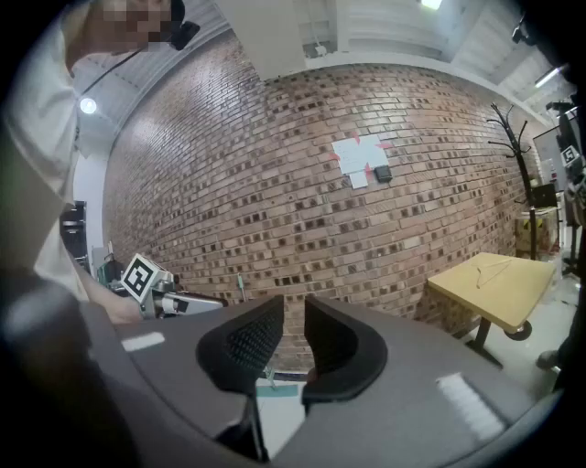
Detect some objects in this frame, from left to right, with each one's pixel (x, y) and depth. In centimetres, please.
- white paper sheet: [359, 179], 71.1 cm
- small black box: [383, 174], 67.2 cm

